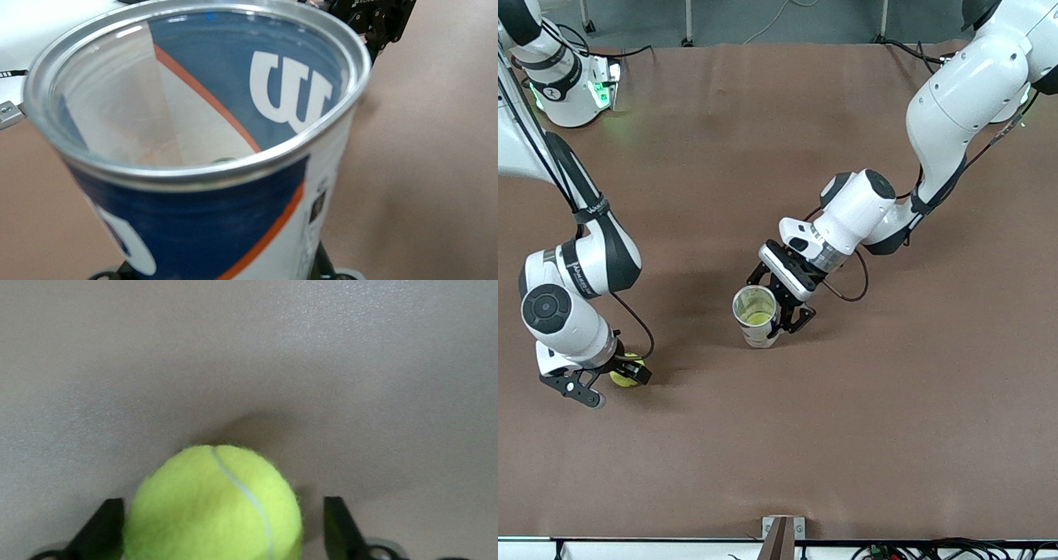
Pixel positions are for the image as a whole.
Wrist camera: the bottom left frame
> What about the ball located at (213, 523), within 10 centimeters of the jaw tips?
Yes.
